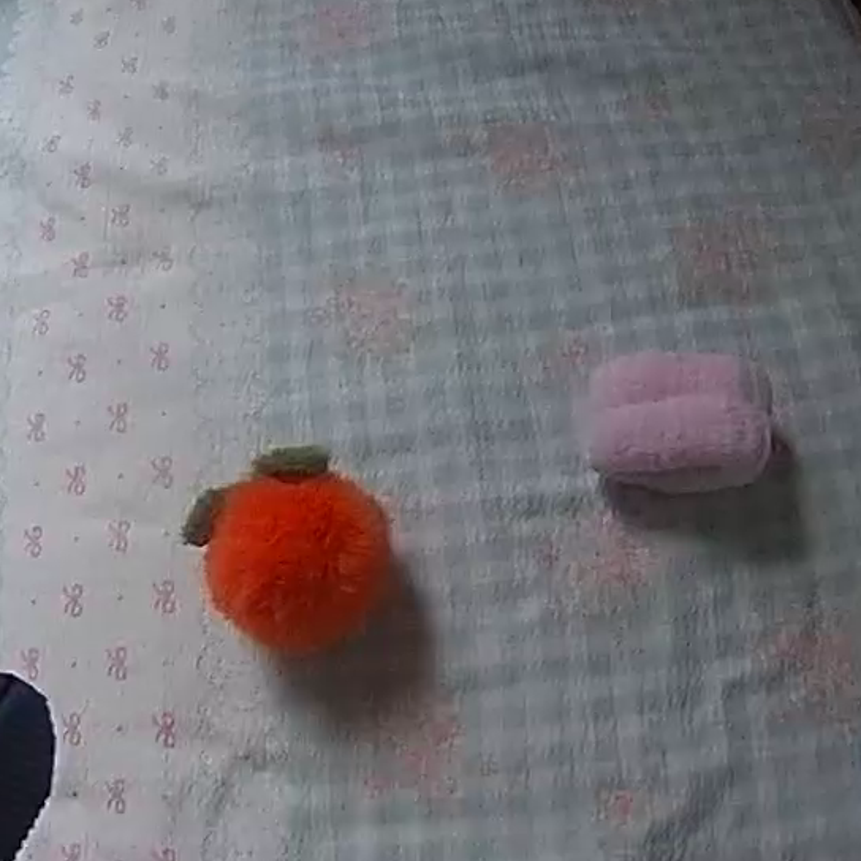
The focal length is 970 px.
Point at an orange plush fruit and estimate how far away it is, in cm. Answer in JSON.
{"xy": [301, 553], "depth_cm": 35.7}
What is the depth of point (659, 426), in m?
0.371
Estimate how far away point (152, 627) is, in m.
0.410
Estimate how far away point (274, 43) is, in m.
0.544
